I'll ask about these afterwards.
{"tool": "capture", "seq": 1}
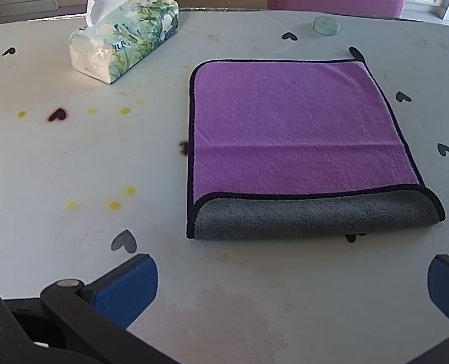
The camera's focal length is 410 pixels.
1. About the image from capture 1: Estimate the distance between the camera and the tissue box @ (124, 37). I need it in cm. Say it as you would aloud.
fifty-five centimetres
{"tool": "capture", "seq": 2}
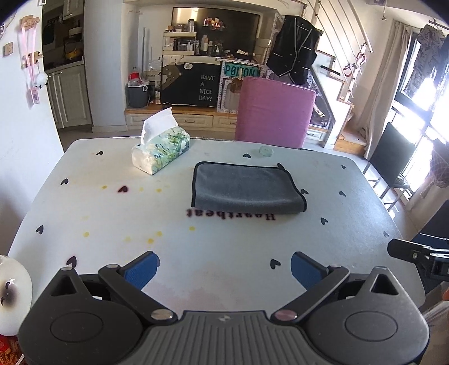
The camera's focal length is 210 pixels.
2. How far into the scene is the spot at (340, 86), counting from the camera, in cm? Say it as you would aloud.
one hundred eighty centimetres
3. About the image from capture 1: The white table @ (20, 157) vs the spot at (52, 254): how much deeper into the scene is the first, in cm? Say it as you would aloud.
eight centimetres
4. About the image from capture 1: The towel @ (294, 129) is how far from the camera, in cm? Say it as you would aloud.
fifty-three centimetres
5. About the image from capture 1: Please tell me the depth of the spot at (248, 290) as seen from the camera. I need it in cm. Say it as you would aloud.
forty centimetres
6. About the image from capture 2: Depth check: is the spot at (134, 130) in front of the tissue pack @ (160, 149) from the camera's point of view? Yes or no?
no
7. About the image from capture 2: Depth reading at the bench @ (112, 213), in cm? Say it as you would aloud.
forty-five centimetres
